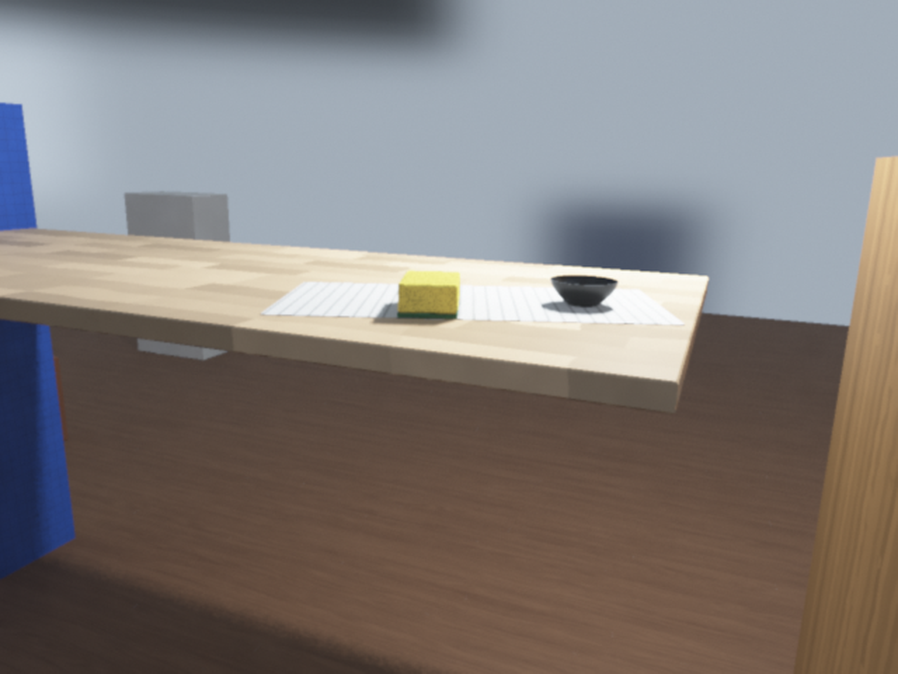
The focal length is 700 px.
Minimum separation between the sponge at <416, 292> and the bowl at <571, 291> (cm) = 11.3 centimeters
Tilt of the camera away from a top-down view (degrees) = 76 deg
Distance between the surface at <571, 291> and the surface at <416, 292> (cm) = 19.7 centimeters
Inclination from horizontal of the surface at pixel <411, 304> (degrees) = 88 deg
